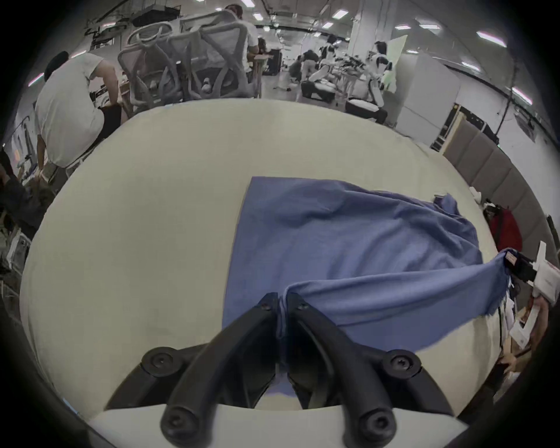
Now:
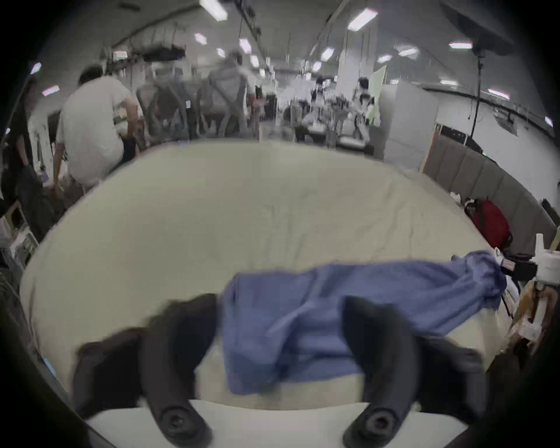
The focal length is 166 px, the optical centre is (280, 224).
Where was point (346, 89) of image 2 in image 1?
[360, 51]
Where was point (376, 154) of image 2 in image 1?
[388, 120]
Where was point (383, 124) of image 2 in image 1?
[398, 91]
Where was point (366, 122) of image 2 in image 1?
[380, 87]
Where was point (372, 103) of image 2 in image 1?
[389, 69]
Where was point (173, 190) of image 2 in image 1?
[146, 178]
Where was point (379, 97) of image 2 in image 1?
[397, 64]
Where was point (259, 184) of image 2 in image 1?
[260, 165]
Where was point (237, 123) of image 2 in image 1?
[235, 78]
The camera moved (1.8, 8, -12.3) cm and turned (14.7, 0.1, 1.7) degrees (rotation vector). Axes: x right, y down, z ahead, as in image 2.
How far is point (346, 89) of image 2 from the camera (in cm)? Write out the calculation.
In image 1: (360, 51)
Lens distortion: too large to triangulate
Estimated depth ≈ 403.4 cm
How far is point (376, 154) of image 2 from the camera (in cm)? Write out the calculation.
In image 1: (388, 120)
Lens distortion: too large to triangulate
Estimated depth ≈ 292.1 cm
